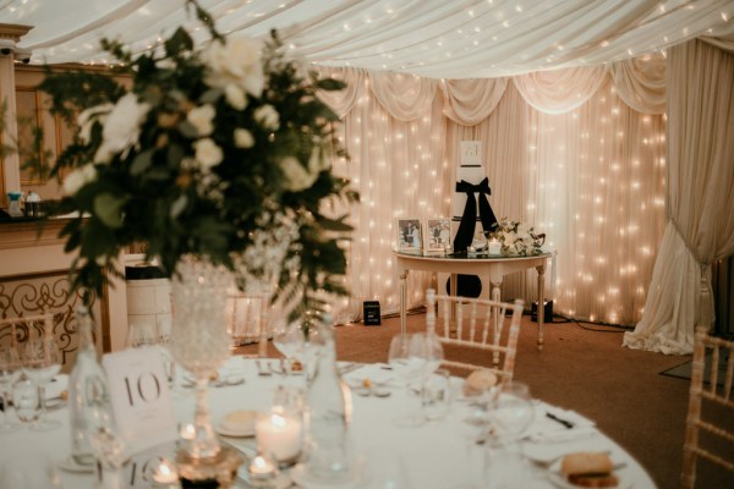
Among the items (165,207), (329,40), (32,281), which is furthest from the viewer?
(329,40)

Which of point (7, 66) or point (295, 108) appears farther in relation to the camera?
point (7, 66)

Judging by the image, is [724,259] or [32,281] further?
[724,259]

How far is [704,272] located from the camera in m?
5.36

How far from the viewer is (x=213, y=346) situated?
4.90 ft

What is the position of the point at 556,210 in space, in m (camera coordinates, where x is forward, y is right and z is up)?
(6.84, 1.95, 0.35)

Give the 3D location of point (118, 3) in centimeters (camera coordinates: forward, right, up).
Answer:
(419, -157, 152)

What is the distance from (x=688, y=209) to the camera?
17.6ft

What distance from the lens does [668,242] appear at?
216 inches

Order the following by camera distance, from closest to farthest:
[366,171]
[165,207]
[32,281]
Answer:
[165,207]
[32,281]
[366,171]

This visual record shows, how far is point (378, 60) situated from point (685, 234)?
2.99 m

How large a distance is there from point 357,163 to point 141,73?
17.5 ft

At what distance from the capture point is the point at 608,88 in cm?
632

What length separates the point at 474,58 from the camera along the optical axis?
5.74 meters

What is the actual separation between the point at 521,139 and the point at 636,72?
1.40 metres

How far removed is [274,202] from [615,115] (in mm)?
5600

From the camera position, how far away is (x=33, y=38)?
5152 mm

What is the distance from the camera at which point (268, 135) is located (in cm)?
140

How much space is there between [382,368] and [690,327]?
396 centimetres

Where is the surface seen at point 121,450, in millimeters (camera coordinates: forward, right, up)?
(1312, -485, -407)

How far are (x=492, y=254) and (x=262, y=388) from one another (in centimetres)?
331

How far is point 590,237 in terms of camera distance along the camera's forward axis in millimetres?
6578
